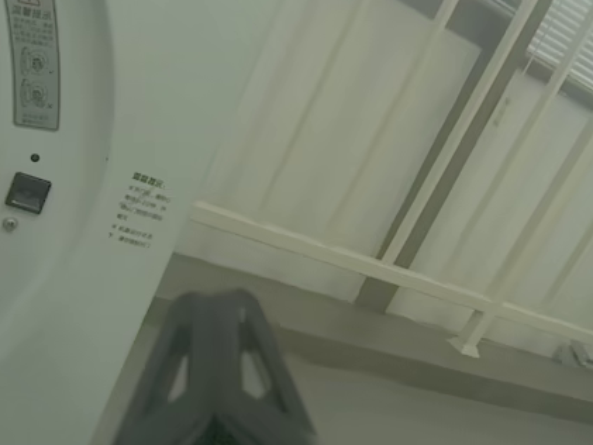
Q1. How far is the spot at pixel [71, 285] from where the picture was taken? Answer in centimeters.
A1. 41.8 centimeters.

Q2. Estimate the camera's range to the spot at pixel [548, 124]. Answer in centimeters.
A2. 177.1 centimeters.

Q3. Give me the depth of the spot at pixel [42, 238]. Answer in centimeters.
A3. 41.5 centimeters.

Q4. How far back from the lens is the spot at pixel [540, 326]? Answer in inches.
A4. 79.7 inches.

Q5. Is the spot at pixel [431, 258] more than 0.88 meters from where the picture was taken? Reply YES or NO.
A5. YES.

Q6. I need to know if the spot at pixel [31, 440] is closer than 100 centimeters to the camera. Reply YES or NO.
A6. YES.

